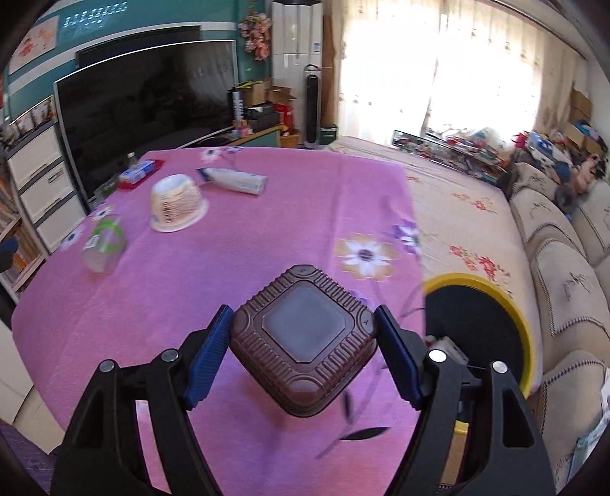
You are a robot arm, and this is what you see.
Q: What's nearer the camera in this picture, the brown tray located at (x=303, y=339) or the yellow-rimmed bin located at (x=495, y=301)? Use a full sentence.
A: For the brown tray located at (x=303, y=339) versus the yellow-rimmed bin located at (x=495, y=301), closer to the camera is the brown tray.
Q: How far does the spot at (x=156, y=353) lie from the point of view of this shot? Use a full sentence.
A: Judging by eye, the spot at (x=156, y=353) is 6.6 inches from the camera.
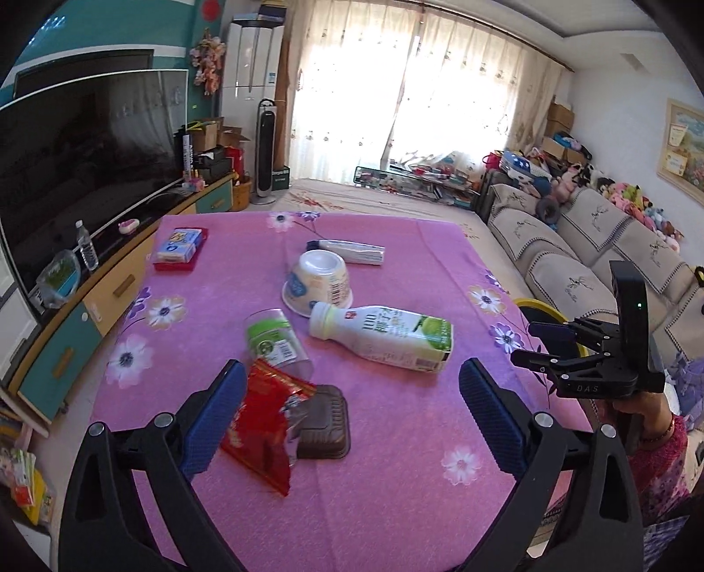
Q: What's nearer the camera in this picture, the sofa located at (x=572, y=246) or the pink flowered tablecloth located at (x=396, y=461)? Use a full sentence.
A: For the sofa located at (x=572, y=246) versus the pink flowered tablecloth located at (x=396, y=461), closer to the camera is the pink flowered tablecloth.
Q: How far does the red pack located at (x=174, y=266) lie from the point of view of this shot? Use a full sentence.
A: Judging by eye, the red pack located at (x=174, y=266) is 13.6 inches from the camera.
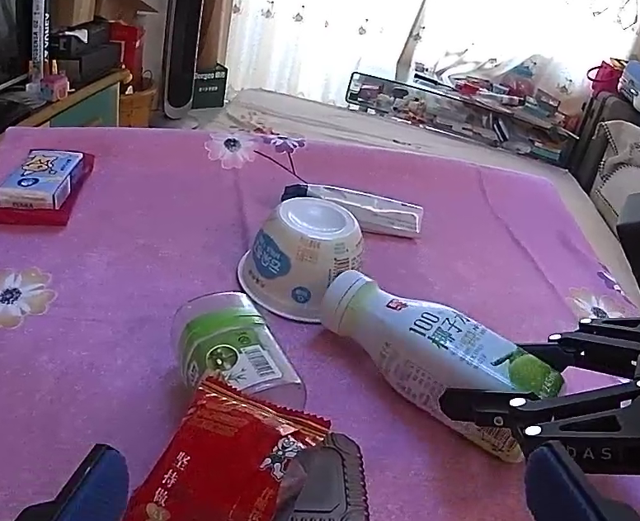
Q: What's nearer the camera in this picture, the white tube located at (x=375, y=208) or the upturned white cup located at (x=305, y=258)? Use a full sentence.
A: For the white tube located at (x=375, y=208) versus the upturned white cup located at (x=305, y=258), closer to the camera is the upturned white cup.
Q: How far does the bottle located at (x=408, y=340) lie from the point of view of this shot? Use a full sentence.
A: Judging by eye, the bottle located at (x=408, y=340) is 10.5 inches from the camera.
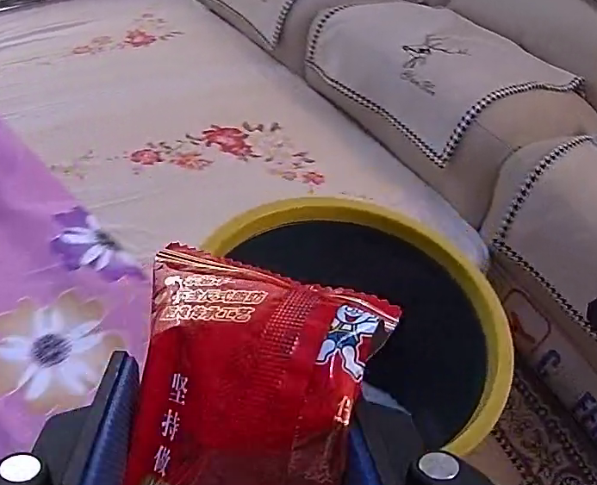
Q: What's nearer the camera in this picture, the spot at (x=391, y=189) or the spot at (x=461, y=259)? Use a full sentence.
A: For the spot at (x=391, y=189) versus the spot at (x=461, y=259), closer to the camera is the spot at (x=461, y=259).
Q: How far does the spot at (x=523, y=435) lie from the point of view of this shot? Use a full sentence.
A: Judging by eye, the spot at (x=523, y=435) is 40.7 inches from the camera.
